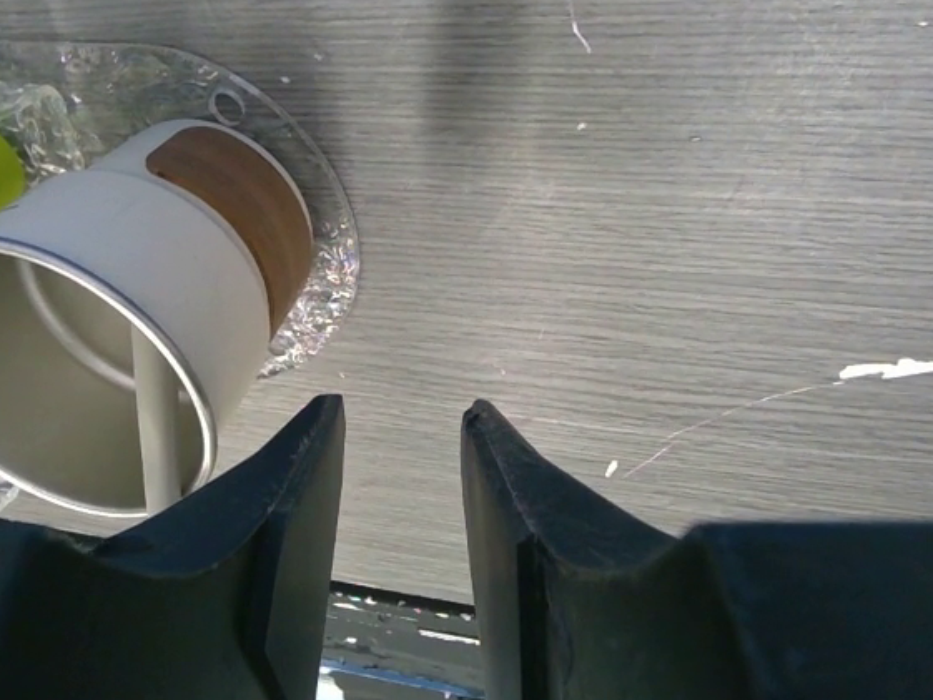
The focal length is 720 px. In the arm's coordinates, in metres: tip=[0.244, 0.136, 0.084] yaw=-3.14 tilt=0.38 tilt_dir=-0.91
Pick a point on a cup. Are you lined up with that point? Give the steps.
Cup: pixel (80, 320)
Going straight down, the gripper lands at: (462, 247)
Gap right in the image ≈ -0.102 m
Gap up in the image ≈ -0.013 m
Image right, in the arm's axes = (cos(yaw), sin(yaw)) = (cos(-3.14), sin(-3.14)) = (-1.000, -0.002)
Image up, in the arm's axes = (-sin(yaw), cos(yaw)) = (0.002, -1.000)
Move = gap right × image right + gap up × image up = -0.102 × (-1.000, -0.002) + (-0.013) × (0.002, -1.000) = (0.102, 0.013) m
New position = tip + move = (0.244, 0.136) + (0.102, 0.013) = (0.346, 0.149) m
Length of the move = √(0.102² + 0.013²) = 0.103 m
Lined up (within 0.02 m)? 0.103 ≥ 0.02, so no
